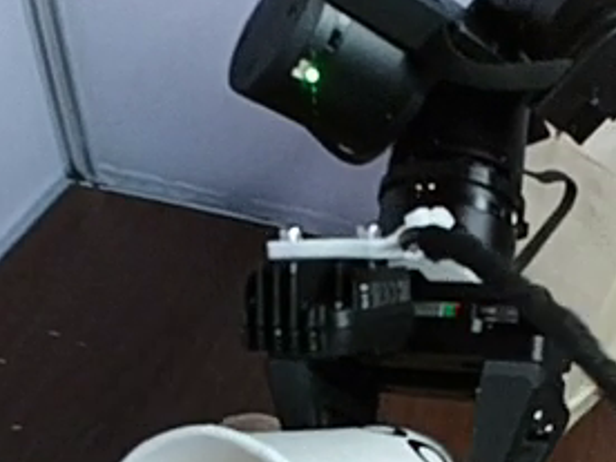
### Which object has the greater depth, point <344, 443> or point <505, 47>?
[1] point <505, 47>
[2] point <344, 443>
1

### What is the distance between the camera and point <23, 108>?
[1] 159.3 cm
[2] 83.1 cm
2

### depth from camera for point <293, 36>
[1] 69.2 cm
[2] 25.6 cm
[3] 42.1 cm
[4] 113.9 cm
2

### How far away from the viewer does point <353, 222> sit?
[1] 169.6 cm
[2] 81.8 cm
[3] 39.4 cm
2

